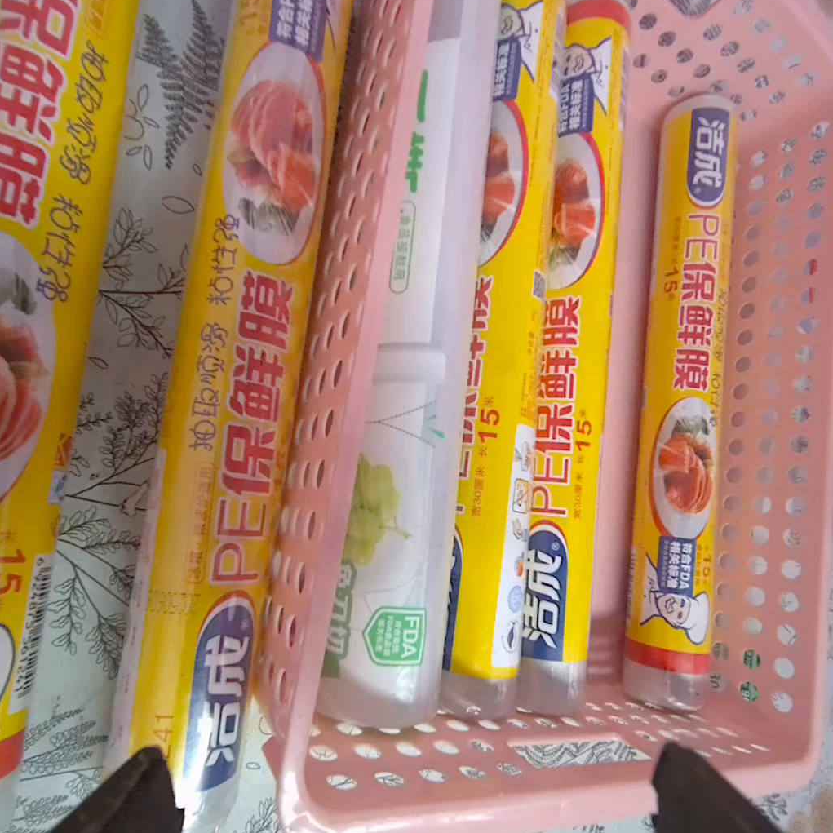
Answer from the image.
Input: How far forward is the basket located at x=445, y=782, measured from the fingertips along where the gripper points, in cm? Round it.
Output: 4 centimeters
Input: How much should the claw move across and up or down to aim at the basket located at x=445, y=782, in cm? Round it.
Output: Right: 1 centimeter, down: 7 centimeters
